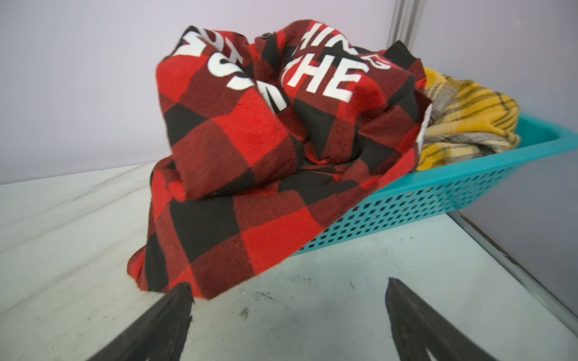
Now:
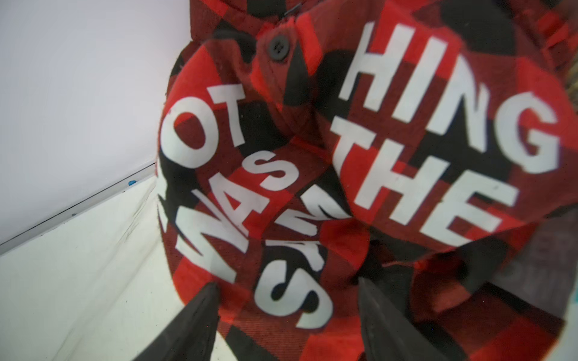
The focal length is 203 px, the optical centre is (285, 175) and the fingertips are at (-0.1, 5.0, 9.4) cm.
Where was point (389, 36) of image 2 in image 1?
[312, 26]
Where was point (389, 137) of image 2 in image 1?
[308, 52]
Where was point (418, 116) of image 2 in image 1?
[321, 43]
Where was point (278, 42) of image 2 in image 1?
[268, 33]
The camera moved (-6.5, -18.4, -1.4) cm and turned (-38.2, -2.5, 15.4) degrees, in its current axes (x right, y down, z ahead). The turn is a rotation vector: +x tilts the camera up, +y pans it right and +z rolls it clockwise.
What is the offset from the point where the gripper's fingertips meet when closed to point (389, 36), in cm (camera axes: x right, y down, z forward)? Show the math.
Same point in image 1: (312, 26)
Lens distortion: small, but non-square pixels can throw off triangulation
Depth by eye ≈ 9.2 cm
Right of the camera ≈ 4.7 cm
Down from the camera ≈ -5.9 cm
From the fingertips = (right, down, depth) − fingertips = (4.7, -5.9, 9.2) − (-0.1, 5.0, 9.4) = (4.8, -10.9, -0.2) cm
Would the fingertips close on that exact spot? no
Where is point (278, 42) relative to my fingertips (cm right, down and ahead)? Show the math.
Same point in image 1: (268, 33)
Lens distortion: small, but non-square pixels can throw off triangulation
Depth by eye ≈ 10.5 cm
Right of the camera ≈ -0.4 cm
Down from the camera ≈ -6.5 cm
From the fingertips = (right, down, depth) − fingertips = (-0.4, -6.5, 10.5) − (-0.1, 5.0, 9.4) = (-0.3, -11.5, 1.1) cm
Would the fingertips close on that exact spot? no
